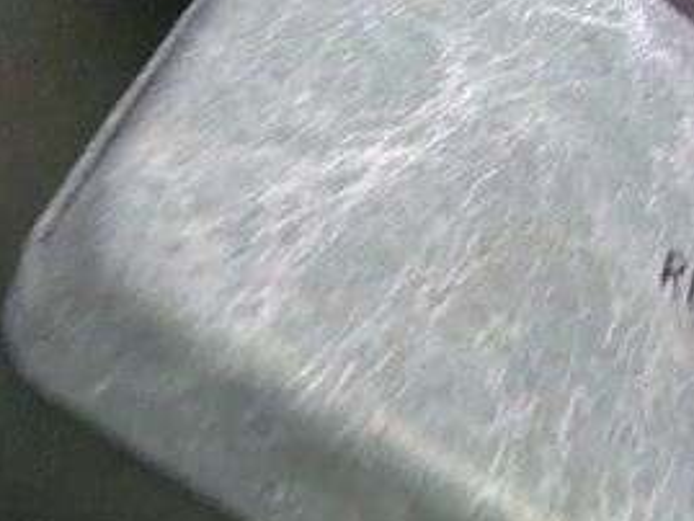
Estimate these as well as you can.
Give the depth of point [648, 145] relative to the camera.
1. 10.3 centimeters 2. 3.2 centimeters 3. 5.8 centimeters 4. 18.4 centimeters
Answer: 1
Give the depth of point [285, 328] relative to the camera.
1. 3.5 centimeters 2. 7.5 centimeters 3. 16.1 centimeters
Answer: 2
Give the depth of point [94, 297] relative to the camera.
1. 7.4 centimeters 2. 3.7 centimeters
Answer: 1
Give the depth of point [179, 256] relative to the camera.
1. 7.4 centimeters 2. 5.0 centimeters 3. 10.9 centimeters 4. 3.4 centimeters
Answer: 1
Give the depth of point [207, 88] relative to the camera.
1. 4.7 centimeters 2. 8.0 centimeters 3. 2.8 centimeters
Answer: 2
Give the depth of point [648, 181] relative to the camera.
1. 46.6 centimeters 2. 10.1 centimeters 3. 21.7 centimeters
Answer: 2
